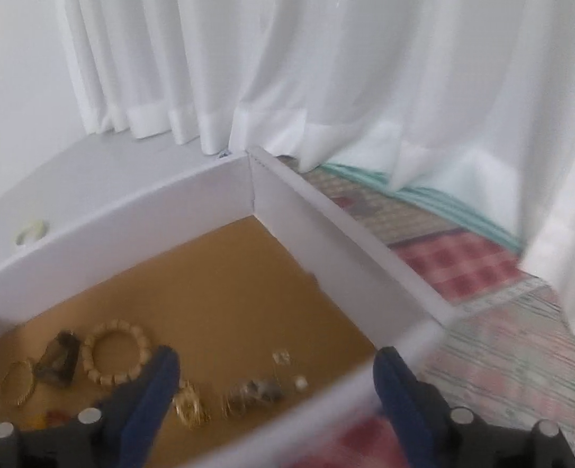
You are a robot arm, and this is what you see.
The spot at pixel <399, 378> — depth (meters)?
around 0.089 m
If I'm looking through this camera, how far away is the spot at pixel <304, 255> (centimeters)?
around 36.4 cm
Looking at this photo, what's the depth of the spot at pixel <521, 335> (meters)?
around 0.286 m
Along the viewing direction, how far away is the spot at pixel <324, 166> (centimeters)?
around 53.0 cm
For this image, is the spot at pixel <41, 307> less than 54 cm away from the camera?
yes
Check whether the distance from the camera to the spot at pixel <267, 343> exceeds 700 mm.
no
